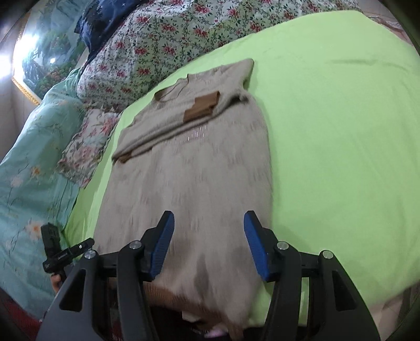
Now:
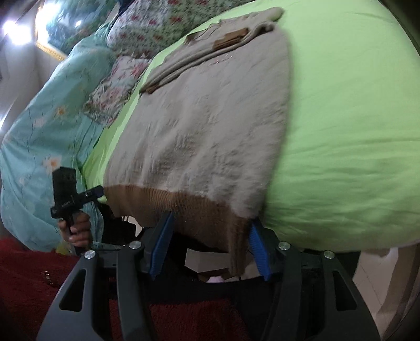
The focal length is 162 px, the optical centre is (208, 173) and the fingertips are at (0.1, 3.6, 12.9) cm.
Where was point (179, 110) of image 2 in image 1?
[158, 205]
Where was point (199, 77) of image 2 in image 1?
[173, 159]
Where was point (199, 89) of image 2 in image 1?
[175, 180]
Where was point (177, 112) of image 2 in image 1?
[157, 208]
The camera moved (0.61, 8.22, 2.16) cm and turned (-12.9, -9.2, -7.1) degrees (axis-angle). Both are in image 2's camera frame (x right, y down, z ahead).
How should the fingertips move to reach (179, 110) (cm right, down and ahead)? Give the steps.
In image 1: (158, 205)
Lens distortion: too large to triangulate
Depth by eye ≈ 22.7 cm
Right of the camera ≈ -4.3 cm
Down from the camera ≈ -9.5 cm
Offset = (right, down, depth) - fingertips = (-4.3, -9.5, 22.7) - (0.1, 3.6, 12.9) = (-4.4, -13.1, 9.8) cm
Between the fingers? no
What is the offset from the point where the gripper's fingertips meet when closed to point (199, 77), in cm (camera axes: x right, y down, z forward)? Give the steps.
In image 1: (173, 159)
Lens distortion: too large to triangulate
Depth by eye ≈ 25.9 cm
Right of the camera ≈ -1.7 cm
Down from the camera ≈ -17.6 cm
Offset = (right, down, depth) - fingertips = (-1.7, -17.6, 25.9) - (0.1, 3.6, 12.9) = (-1.8, -21.2, 13.0) cm
Between the fingers? no
